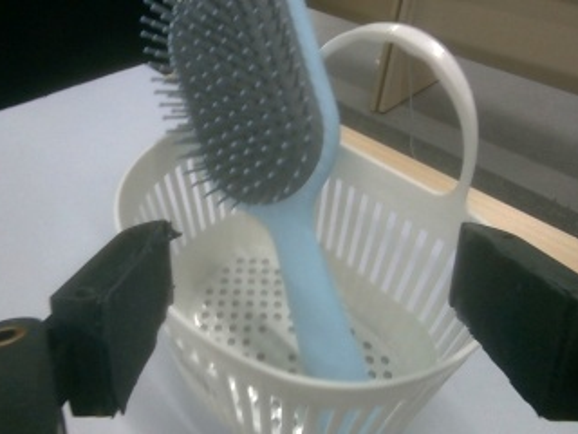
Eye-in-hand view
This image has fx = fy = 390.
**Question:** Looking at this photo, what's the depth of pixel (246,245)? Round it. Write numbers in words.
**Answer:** Twenty-six centimetres.

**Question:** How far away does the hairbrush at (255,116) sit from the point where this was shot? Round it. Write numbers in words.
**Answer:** Sixteen centimetres.

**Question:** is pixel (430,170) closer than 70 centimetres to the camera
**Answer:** Yes.

